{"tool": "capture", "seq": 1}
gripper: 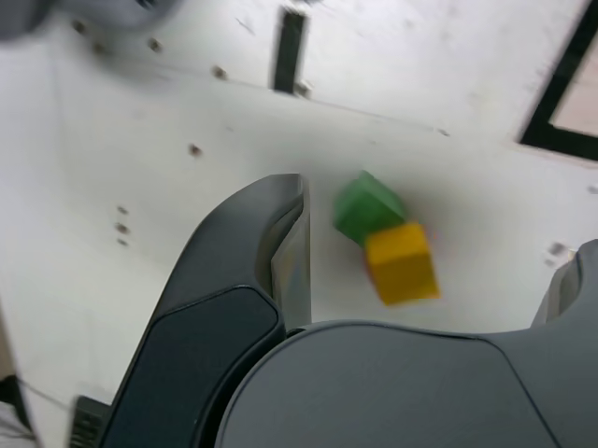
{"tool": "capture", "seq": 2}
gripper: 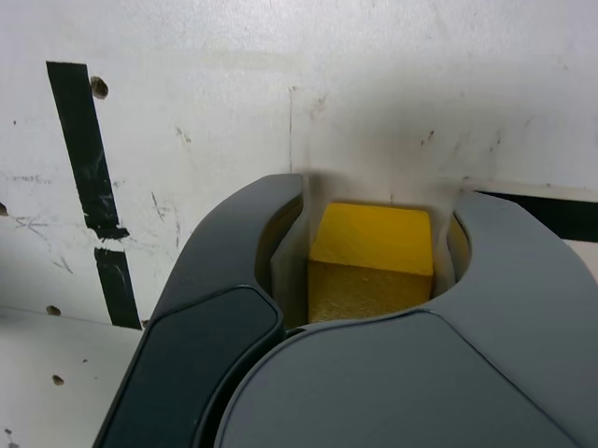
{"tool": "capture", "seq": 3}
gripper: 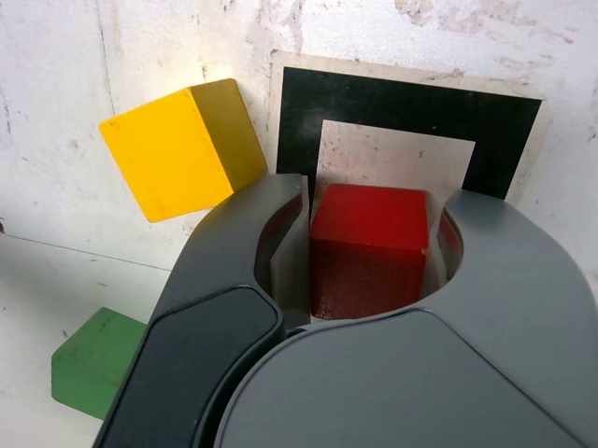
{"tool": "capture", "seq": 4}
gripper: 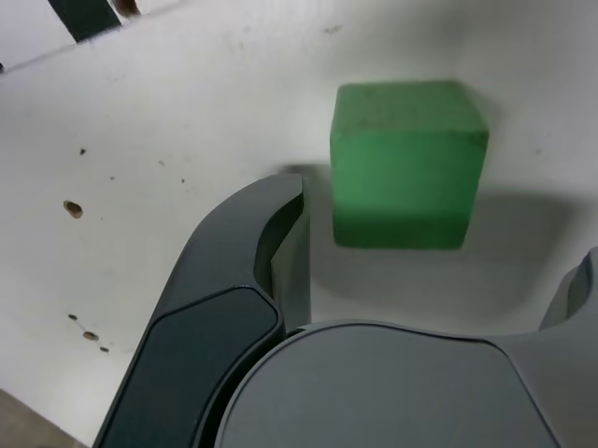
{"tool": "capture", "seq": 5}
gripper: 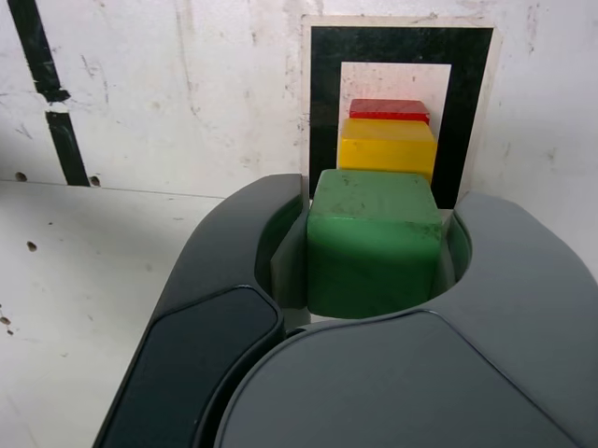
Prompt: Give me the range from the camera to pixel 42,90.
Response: 0.247 m

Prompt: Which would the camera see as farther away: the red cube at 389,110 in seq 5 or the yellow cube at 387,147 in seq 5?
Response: the red cube

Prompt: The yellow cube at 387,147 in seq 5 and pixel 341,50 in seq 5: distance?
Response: 0.089 m

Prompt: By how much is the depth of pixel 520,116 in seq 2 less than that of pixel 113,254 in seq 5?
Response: 0.170 m

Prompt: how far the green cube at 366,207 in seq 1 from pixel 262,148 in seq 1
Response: 0.096 m

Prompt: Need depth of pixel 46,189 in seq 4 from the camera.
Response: 0.162 m

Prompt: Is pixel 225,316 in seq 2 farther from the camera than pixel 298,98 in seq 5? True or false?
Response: false

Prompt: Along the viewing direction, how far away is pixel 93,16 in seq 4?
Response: 0.116 m

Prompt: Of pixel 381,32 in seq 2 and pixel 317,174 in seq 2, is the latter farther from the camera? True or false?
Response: true

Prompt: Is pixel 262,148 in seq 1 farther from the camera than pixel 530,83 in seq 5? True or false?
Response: true

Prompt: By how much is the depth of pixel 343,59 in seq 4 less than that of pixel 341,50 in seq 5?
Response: 0.092 m

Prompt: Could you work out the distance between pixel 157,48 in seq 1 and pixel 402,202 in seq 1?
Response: 0.223 m

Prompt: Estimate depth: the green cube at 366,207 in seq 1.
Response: 0.268 m

